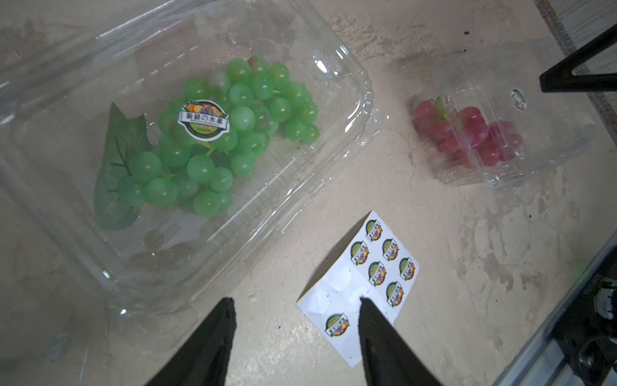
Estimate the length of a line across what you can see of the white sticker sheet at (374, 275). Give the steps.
Real size ~ 11.4 cm
Endpoints: (325, 336), (402, 243)
Size in pixels = sqrt((402 - 325)**2 + (336 - 243)**2) = 121 px
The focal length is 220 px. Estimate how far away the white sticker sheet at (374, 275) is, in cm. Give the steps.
Distance = focal length * real size / size in pixels = 220 * 11.4 / 121 = 20.7 cm
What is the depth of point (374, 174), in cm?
23.5
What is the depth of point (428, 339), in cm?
21.6
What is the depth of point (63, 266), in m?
0.155
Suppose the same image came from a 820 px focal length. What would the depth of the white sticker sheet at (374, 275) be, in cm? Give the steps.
Distance = focal length * real size / size in pixels = 820 * 11.4 / 121 = 77.3 cm
